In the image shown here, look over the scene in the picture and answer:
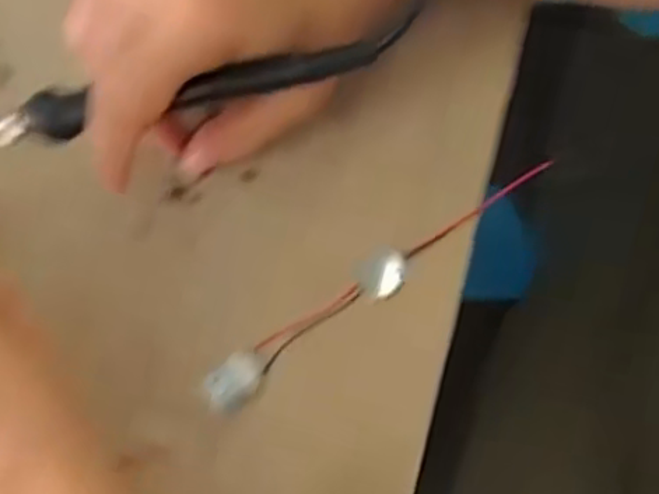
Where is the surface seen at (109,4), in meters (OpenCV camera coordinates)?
(-0.083, -0.091, 0.316)

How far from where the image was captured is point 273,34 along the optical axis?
30.2 centimetres

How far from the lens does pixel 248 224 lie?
1.228 feet

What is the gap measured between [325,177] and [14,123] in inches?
5.22

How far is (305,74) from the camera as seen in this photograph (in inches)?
12.13

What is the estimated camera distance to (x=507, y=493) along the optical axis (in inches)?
17.86

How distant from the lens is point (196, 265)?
1.218ft

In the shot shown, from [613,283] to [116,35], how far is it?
1.103 ft

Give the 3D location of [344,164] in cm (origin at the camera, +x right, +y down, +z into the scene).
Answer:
(0.8, -3.8, 37.5)

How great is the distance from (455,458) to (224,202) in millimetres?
207

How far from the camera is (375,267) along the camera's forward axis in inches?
14.54

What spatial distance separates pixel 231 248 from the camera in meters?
0.373

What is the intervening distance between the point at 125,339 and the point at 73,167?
3.44 inches

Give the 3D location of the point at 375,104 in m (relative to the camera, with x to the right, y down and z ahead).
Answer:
(0.022, -0.065, 0.372)

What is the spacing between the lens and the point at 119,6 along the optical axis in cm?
31.2

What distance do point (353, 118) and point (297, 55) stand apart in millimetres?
72

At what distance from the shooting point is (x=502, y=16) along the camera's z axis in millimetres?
370
